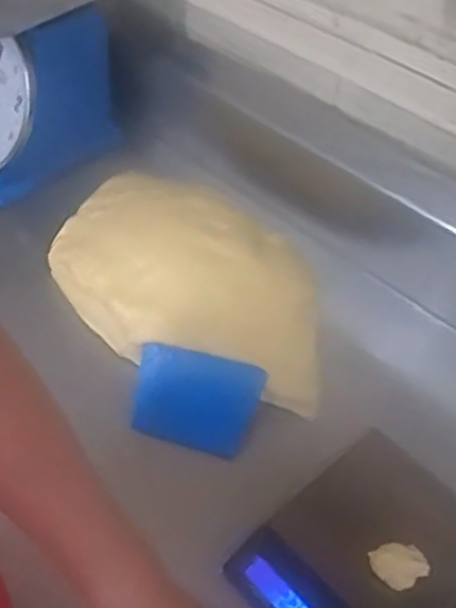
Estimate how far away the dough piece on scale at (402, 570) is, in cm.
60.7
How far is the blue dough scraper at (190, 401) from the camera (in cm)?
74.5
